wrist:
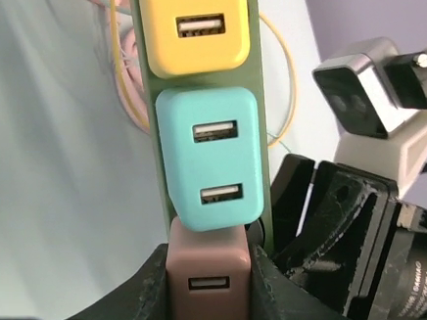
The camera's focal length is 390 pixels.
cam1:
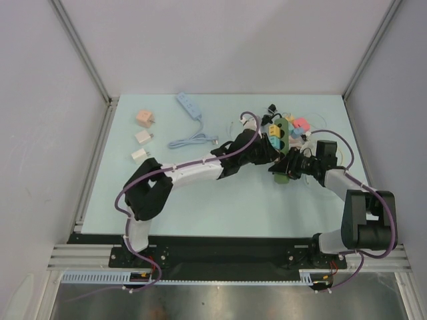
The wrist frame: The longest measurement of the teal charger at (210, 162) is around 3.8 cm.
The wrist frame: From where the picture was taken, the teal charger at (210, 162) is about 10.2 cm away.
